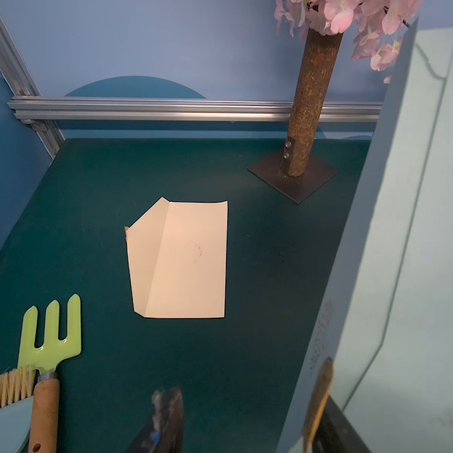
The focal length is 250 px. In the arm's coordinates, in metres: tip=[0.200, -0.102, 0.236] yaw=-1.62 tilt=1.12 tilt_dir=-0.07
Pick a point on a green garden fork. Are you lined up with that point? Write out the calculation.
Green garden fork: pixel (43, 357)
Going straight down, the gripper lands at: (234, 432)
Offset right in the picture ≈ -0.237 m
Offset up in the picture ≈ 0.069 m
Picture right, in the arm's axes = (cos(yaw), sin(yaw)) = (cos(-1.62), sin(-1.62)) = (-0.049, -0.999)
Picture up, in the arm's axes = (-sin(yaw), cos(yaw)) = (0.999, -0.049)
Move = offset right · picture right + offset up · picture up = -0.237 · (-0.049, -0.999) + 0.069 · (0.999, -0.049) = (0.081, 0.233) m
Goal = tip + move = (0.200, -0.102) + (0.081, 0.233) = (0.281, 0.131) m
Length of the move = √(0.081² + 0.233²) = 0.247 m
Lined up (within 0.02 m)? 0.247 ≥ 0.02, so no
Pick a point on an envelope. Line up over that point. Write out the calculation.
Envelope: pixel (176, 238)
Going straight down, the gripper lands at: (234, 432)
Offset right in the picture ≈ -0.103 m
Offset up in the picture ≈ 0.247 m
Picture right, in the arm's axes = (cos(yaw), sin(yaw)) = (cos(-1.62), sin(-1.62)) = (-0.049, -0.999)
Picture up, in the arm's axes = (-sin(yaw), cos(yaw)) = (0.999, -0.049)
Move = offset right · picture right + offset up · picture up = -0.103 · (-0.049, -0.999) + 0.247 · (0.999, -0.049) = (0.252, 0.091) m
Goal = tip + move = (0.200, -0.102) + (0.252, 0.091) = (0.452, -0.011) m
Length of the move = √(0.252² + 0.091²) = 0.268 m
Lined up before the move (within 0.02 m)? 0.268 ≥ 0.02, so no
